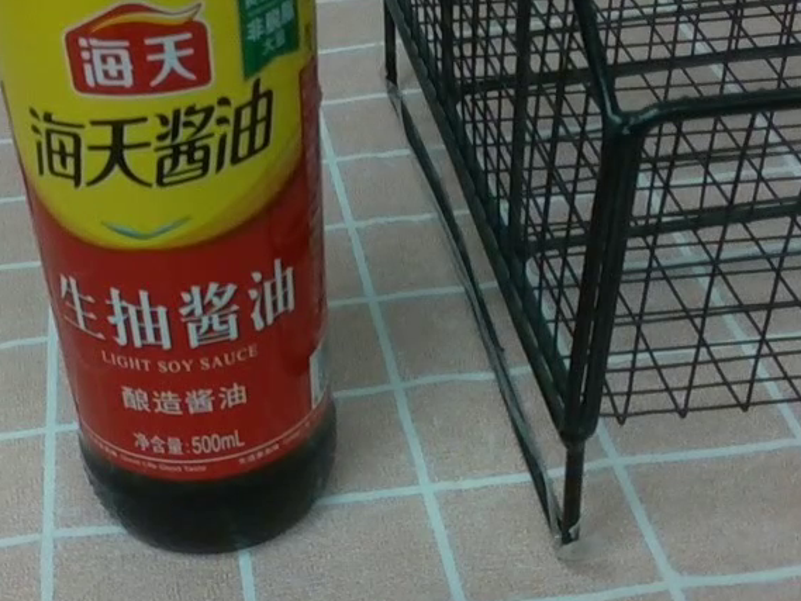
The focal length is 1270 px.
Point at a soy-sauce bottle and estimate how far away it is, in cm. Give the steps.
Pixel: (169, 244)
Edge pixels: (31, 217), (319, 204)
Span in the image = √((319 - 31)² + (217 - 204)²) = 288 px
Real span ≈ 5.8 cm
Depth = focal length · real span / span in the image = 1270 · 5.8 / 288 = 25.6 cm
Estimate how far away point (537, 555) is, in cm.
30.4
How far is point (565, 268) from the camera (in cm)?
32.1
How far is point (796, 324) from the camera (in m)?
0.35
